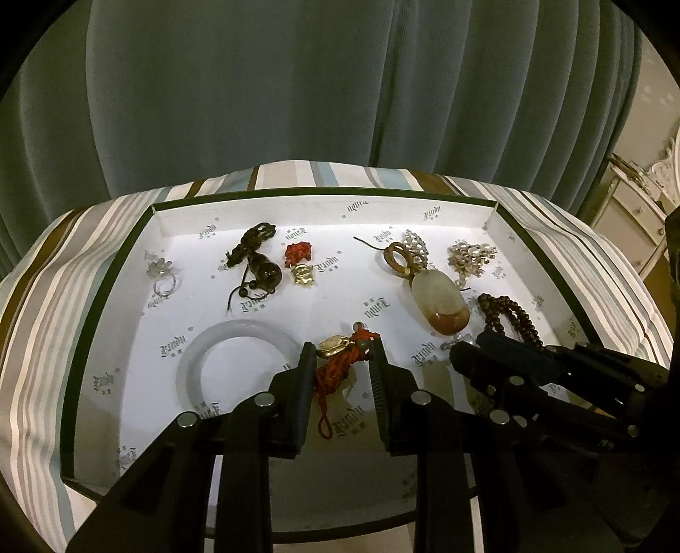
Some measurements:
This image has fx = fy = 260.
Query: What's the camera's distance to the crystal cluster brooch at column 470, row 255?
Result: about 7.8 in
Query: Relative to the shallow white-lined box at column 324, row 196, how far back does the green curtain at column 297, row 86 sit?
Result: about 7.5 in
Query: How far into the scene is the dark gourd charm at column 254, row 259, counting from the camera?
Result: about 6.6 in
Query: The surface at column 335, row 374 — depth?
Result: about 4.7 in
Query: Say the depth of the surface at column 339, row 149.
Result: about 20.4 in
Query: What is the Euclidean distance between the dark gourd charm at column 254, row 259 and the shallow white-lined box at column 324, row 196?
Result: about 3.0 in
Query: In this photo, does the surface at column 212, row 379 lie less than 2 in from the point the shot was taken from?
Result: nope
